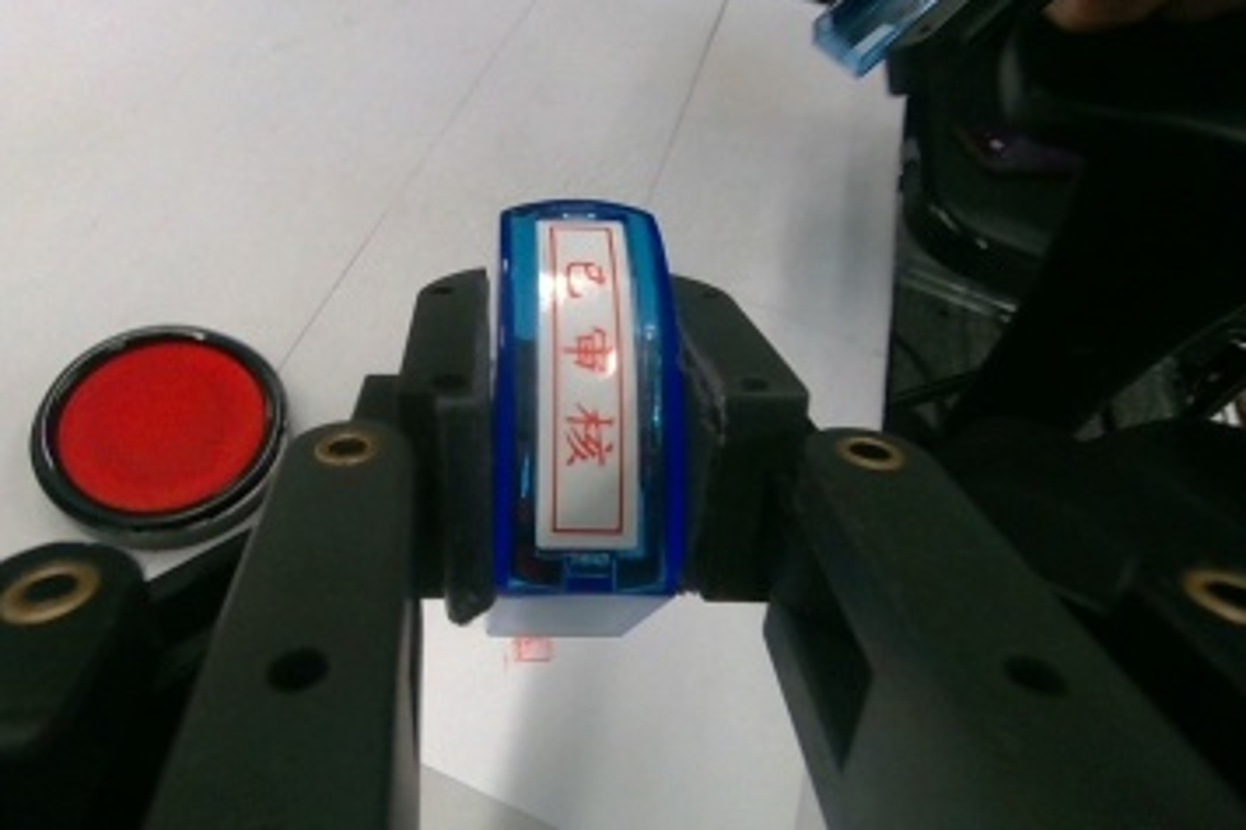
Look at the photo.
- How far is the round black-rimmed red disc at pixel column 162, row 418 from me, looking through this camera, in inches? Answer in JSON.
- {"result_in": 8.5}
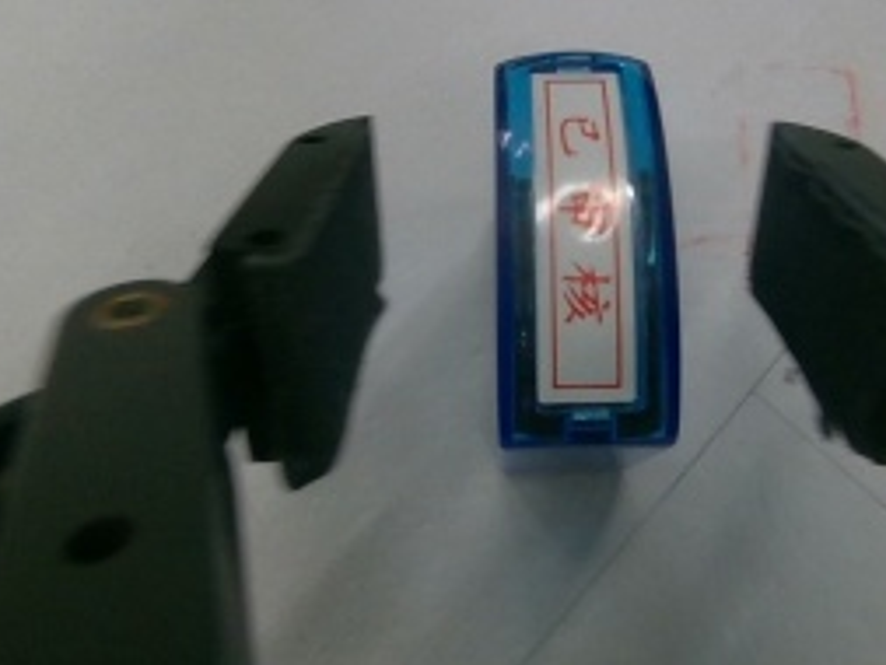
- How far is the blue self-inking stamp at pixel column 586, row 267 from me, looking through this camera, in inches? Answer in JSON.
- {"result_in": 3.2}
